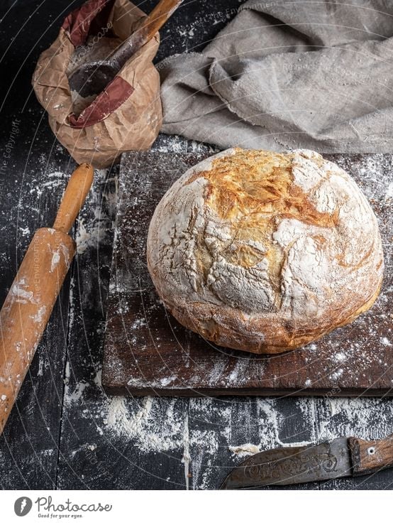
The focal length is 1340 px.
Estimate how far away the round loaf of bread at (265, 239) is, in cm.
115.0
